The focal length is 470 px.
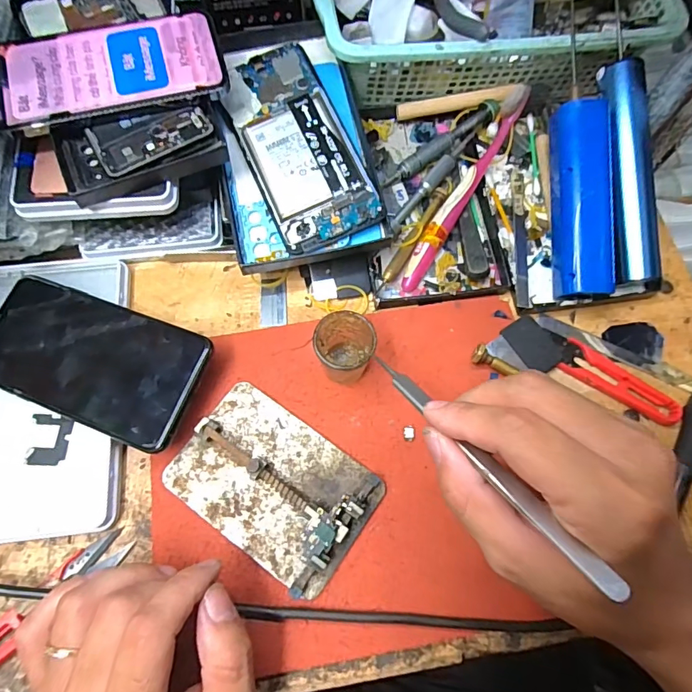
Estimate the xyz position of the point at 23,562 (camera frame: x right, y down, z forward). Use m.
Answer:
(-0.190, 0.128, 0.276)

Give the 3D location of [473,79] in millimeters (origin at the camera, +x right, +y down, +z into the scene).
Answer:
(99, -208, 365)

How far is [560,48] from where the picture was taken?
13.04 inches

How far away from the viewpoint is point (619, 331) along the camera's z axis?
33.3 cm

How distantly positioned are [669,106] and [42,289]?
448 mm

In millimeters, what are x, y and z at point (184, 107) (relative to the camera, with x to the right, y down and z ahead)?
(-103, -151, 298)

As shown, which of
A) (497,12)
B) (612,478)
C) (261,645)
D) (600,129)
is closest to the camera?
(612,478)

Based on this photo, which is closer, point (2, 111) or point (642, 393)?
point (2, 111)

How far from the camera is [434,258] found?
344 millimetres

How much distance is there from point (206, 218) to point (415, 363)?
0.185 metres

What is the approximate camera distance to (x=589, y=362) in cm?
32.5

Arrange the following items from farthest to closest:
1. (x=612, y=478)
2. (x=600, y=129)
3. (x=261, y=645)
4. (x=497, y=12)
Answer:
(x=497, y=12)
(x=600, y=129)
(x=261, y=645)
(x=612, y=478)

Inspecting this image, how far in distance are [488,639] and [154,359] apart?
25.5 cm

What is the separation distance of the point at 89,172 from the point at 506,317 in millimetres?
291

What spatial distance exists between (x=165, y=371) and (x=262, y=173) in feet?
0.484

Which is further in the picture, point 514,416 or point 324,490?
point 324,490

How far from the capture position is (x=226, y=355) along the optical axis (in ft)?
1.048

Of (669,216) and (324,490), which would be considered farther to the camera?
(669,216)

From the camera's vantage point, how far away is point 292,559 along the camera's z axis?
0.274 meters

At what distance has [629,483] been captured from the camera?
0.536ft

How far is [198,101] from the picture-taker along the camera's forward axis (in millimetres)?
299

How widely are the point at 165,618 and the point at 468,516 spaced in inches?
5.44

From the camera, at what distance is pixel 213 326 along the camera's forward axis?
33.1cm
